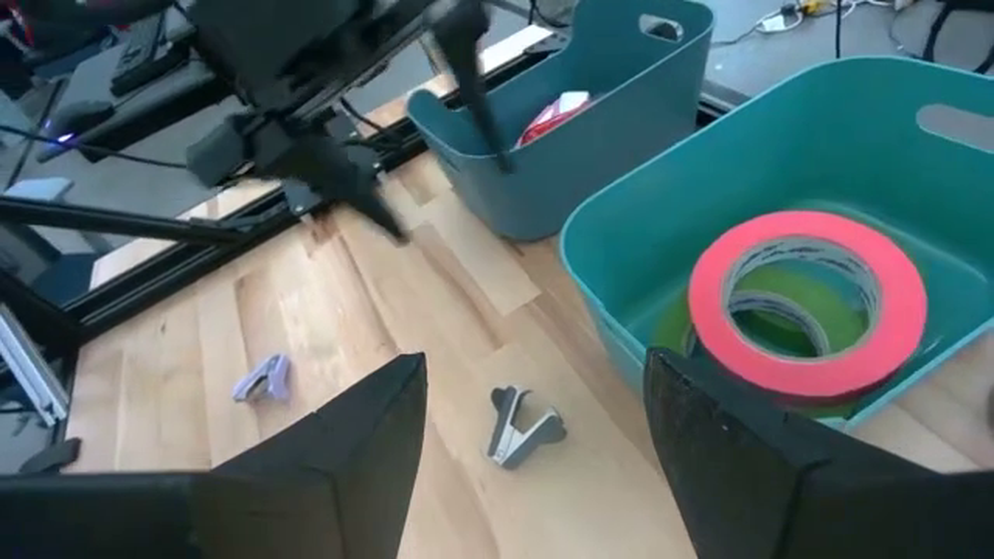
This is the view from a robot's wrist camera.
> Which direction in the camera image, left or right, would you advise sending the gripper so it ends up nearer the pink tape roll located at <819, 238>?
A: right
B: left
A
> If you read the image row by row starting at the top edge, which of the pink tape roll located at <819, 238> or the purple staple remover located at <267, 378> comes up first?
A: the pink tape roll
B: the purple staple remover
A
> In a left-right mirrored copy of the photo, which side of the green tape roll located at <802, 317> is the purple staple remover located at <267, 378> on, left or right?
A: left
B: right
B
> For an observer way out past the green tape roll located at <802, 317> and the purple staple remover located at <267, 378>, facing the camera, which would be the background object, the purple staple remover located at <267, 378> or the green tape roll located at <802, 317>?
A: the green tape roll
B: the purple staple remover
A
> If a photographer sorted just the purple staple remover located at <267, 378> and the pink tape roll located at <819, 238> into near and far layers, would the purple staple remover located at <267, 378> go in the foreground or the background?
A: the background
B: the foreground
A
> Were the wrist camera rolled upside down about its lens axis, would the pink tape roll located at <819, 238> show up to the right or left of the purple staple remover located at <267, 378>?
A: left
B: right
A
